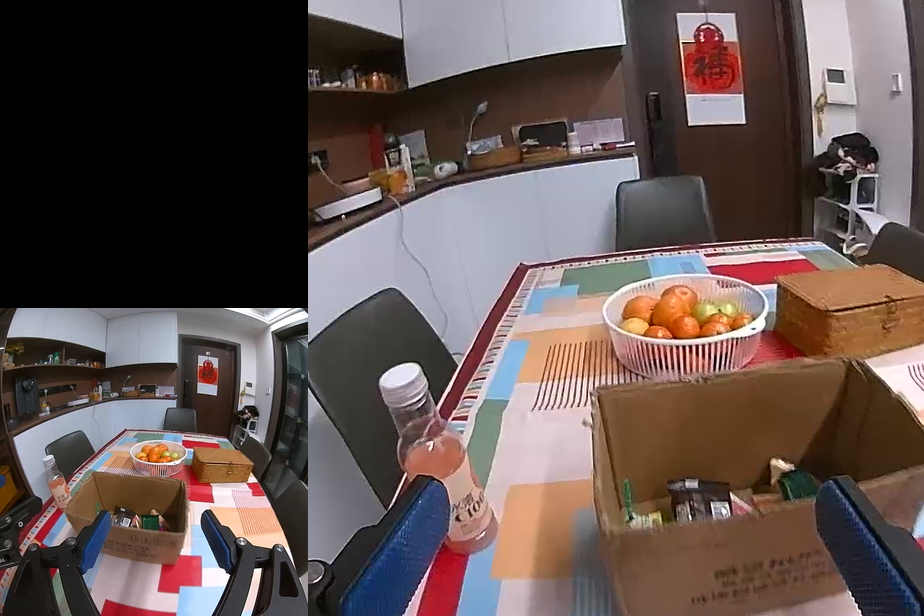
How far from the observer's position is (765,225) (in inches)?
101.39

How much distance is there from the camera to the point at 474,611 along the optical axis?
0.316 metres

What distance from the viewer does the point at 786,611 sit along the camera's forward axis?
284 mm

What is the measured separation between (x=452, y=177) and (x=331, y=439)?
1387mm

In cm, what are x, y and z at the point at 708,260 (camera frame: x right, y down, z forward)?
(23.5, -12.3, 112.5)

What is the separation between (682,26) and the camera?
211.3 centimetres

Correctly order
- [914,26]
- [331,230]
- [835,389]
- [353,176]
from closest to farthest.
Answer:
[835,389] < [331,230] < [914,26] < [353,176]

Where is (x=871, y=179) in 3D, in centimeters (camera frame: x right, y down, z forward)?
(131.7, -70.3, 198.9)

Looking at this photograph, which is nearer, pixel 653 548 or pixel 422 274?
pixel 653 548

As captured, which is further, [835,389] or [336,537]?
[336,537]

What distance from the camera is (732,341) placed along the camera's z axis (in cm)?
59.4

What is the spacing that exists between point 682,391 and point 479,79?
2228 mm

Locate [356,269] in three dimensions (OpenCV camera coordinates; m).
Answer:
(-0.788, -0.136, 1.192)

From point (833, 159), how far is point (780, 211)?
1.664 feet

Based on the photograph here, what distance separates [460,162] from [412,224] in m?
0.730

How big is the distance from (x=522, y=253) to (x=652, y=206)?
687 millimetres

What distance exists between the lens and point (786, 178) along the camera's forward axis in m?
2.445

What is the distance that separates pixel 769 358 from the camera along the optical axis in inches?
25.68

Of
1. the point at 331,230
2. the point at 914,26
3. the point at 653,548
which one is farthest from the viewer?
the point at 914,26

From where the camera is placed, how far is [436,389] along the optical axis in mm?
926

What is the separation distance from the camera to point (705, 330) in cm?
61.3

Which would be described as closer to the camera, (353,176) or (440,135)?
(353,176)

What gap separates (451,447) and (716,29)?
8.333ft
